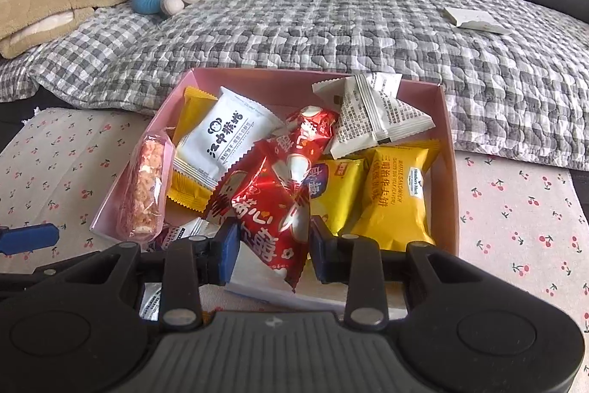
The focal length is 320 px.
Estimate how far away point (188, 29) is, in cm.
43.2
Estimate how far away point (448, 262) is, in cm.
7.4
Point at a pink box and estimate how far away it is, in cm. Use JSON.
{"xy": [286, 92], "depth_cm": 30.2}
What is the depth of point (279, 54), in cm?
34.7
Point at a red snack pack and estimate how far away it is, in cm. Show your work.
Pixel: (297, 146)
Edges: (278, 129), (320, 156)
Size in the image = √((320 − 278)² + (156 − 129)²) = 50 px
True size ≈ 3.8 cm
Depth = focal length × true size ÷ size in the image = 320 × 3.8 ÷ 50 = 24.3 cm
